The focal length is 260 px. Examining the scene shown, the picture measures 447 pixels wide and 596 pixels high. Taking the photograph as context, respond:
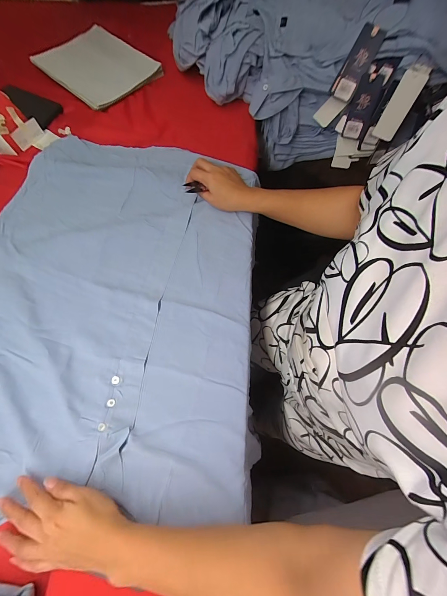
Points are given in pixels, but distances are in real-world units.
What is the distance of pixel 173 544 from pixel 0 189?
669mm

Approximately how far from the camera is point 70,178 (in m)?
0.527

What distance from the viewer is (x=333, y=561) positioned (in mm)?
230

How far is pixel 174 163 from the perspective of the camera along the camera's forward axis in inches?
20.83

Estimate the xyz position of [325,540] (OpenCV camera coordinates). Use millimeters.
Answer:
(97, 229, 247)

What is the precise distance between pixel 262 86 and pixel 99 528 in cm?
80.6

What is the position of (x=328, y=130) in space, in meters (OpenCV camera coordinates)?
(0.258, -0.410, 0.639)

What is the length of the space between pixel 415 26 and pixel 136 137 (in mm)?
583

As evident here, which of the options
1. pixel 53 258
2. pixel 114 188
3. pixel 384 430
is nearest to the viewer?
pixel 384 430

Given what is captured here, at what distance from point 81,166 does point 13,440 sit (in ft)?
1.624

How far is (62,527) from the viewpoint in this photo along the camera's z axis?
0.295 meters

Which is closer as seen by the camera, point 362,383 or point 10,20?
point 362,383

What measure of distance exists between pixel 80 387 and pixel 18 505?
14.7 centimetres

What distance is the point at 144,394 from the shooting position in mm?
391

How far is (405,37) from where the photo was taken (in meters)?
0.496

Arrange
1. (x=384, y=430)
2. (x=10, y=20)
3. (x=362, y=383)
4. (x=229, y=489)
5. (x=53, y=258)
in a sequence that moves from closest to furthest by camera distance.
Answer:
1. (x=384, y=430)
2. (x=362, y=383)
3. (x=229, y=489)
4. (x=53, y=258)
5. (x=10, y=20)

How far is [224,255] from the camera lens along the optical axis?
48.7cm

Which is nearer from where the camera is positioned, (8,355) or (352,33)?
(8,355)

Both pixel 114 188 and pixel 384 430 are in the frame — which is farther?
pixel 114 188

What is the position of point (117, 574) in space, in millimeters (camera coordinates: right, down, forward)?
(-114, 297, 280)

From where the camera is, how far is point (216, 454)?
1.198 ft

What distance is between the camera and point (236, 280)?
46.1cm

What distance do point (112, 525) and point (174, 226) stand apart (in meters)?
0.444
